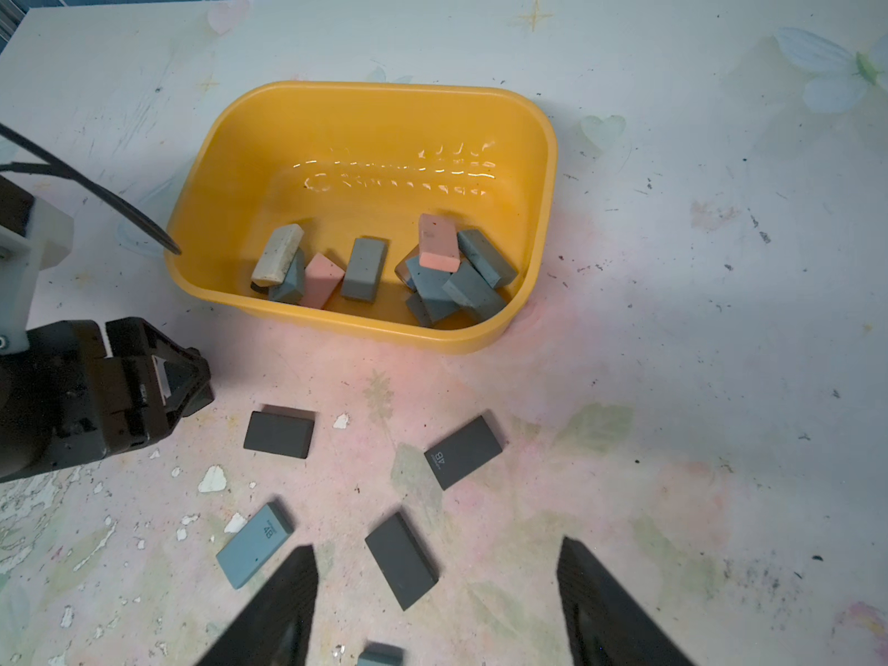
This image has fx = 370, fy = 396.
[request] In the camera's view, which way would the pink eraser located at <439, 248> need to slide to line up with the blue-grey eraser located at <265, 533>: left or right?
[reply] left
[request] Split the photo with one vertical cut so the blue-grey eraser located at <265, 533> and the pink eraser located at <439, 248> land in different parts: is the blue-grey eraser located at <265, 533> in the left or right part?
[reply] left
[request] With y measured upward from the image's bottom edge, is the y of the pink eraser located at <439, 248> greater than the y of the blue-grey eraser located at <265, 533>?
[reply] yes
